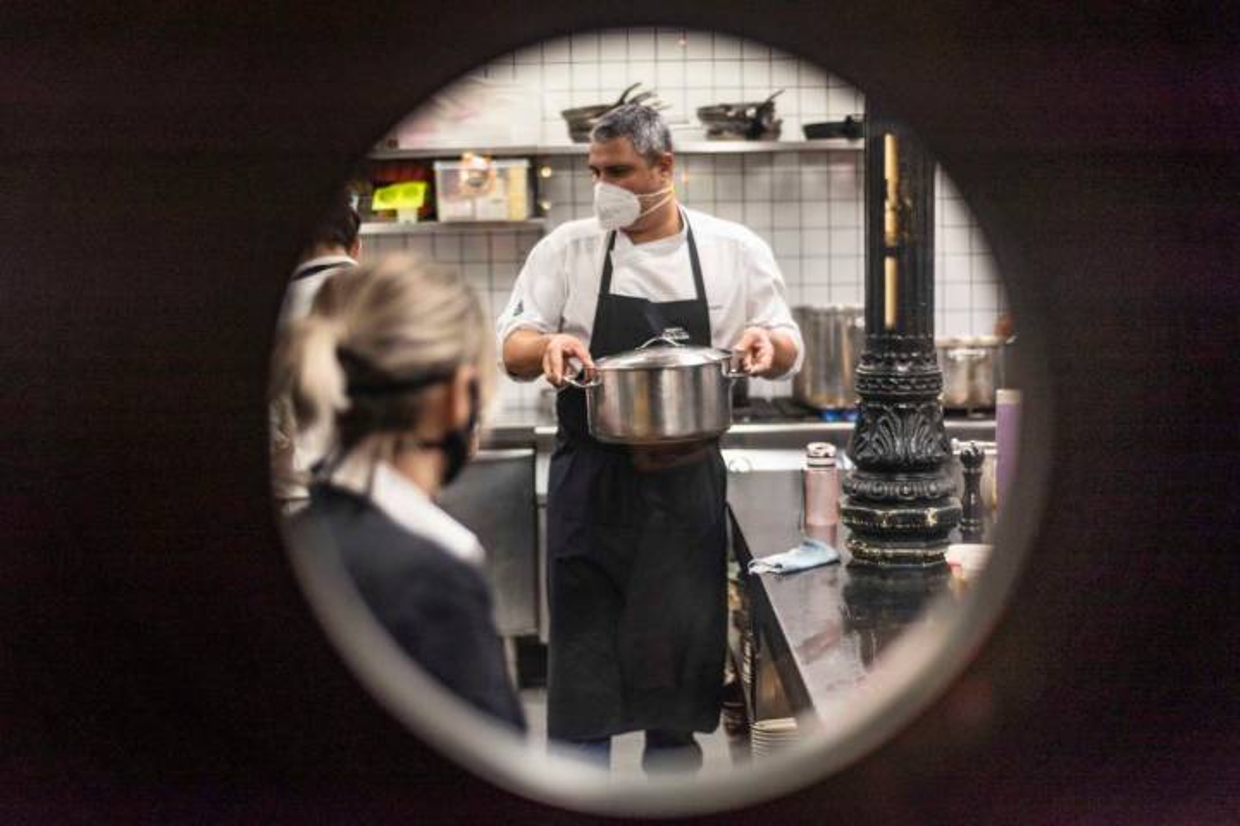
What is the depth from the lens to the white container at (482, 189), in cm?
389.3
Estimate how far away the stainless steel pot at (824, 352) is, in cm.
382.6
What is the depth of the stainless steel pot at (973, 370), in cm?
366.6
